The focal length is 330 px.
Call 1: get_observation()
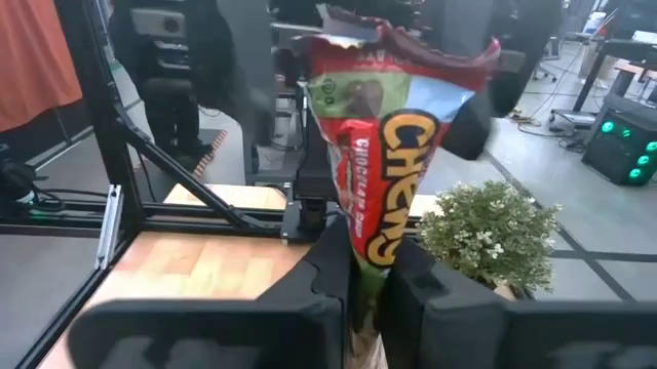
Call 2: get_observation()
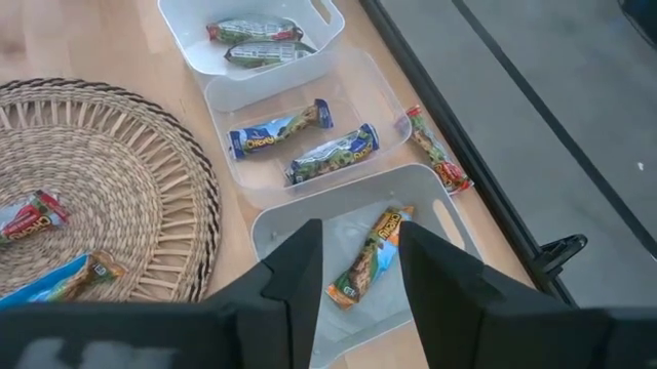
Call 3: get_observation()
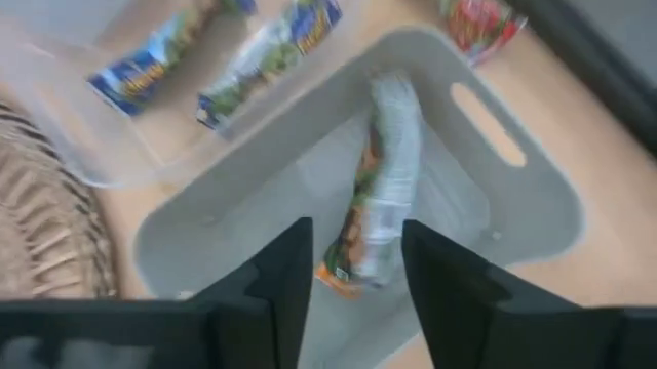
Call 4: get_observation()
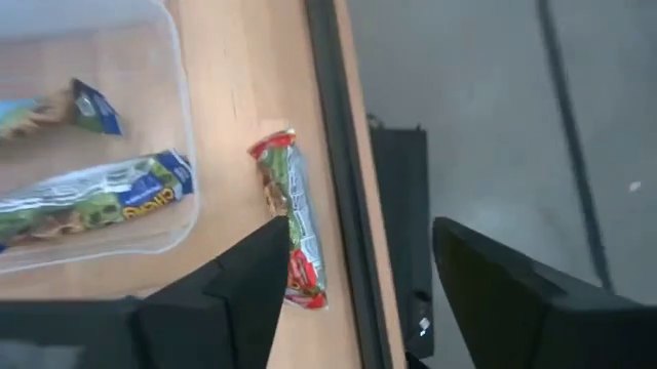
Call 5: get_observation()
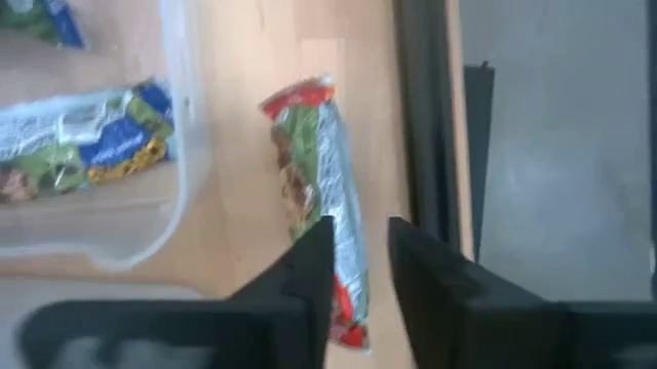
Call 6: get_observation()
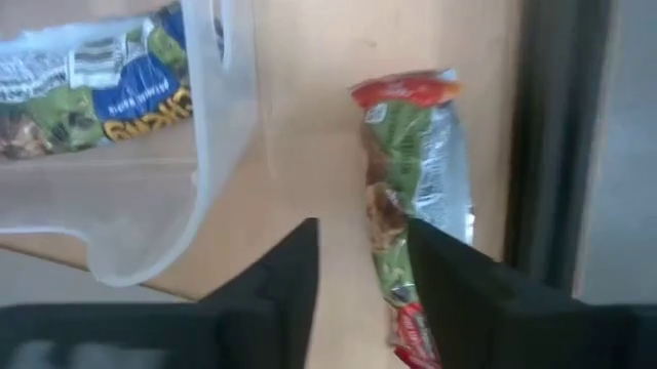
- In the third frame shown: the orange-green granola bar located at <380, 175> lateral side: right
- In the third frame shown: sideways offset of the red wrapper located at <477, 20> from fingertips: right 4 inches
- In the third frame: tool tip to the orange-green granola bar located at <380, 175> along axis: 4 inches
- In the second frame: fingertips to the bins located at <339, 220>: 11 inches
